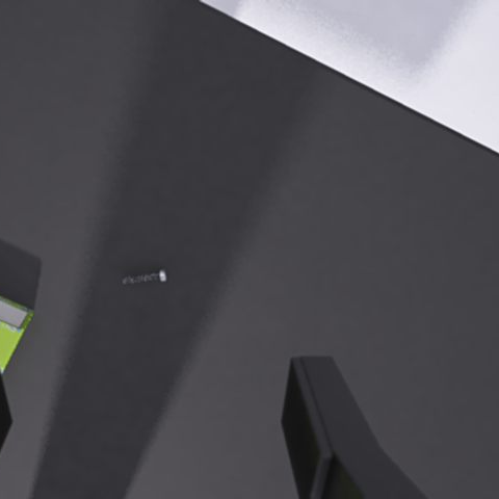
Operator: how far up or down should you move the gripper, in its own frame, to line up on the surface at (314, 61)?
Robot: Moving 0.065 metres up aligns it.
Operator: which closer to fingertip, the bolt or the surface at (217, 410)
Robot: The bolt.
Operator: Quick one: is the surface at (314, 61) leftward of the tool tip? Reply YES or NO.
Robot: NO.
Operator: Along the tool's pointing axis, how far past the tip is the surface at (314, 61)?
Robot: Close to 0.111 metres.
